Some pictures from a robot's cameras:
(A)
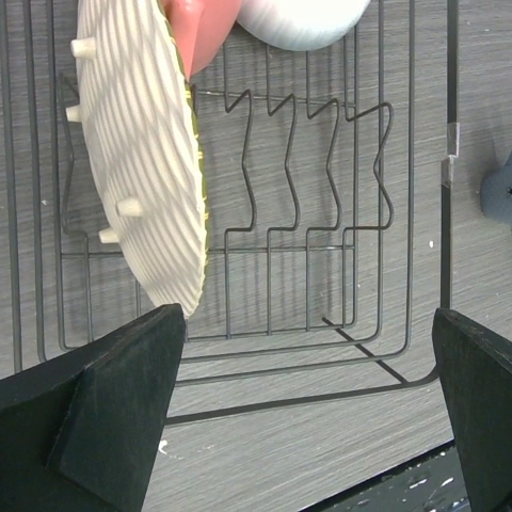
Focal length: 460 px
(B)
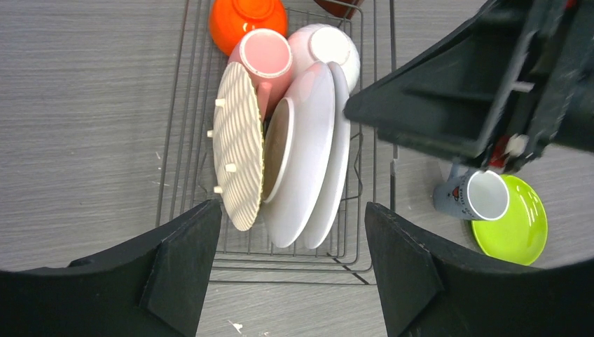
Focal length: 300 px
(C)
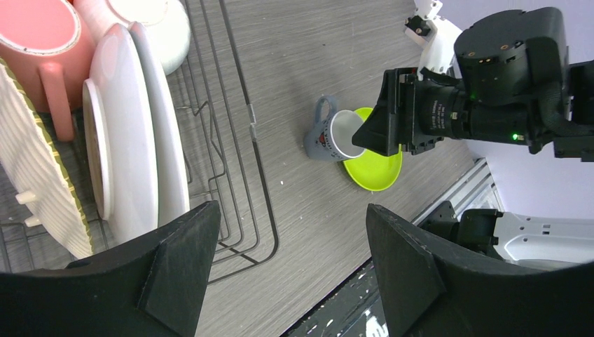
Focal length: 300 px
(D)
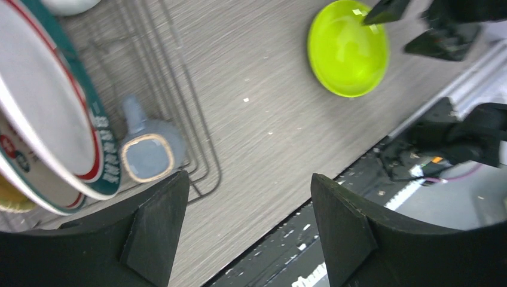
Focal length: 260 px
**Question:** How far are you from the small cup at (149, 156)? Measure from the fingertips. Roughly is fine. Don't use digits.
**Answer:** One hundred twenty-five millimetres.

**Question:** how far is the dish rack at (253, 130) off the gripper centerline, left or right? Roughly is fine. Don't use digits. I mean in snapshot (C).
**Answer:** Fifty-nine millimetres left.

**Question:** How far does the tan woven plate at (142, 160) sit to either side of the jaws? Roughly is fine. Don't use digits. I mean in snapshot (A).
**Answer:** Sixty-four millimetres left.

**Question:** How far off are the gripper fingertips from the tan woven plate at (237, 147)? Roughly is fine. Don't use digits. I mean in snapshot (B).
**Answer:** One hundred forty-two millimetres.

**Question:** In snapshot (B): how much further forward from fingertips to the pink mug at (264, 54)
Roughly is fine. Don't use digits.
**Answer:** Two hundred eighteen millimetres.

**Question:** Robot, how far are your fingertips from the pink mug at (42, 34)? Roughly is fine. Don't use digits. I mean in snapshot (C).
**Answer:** Two hundred thirty-two millimetres.

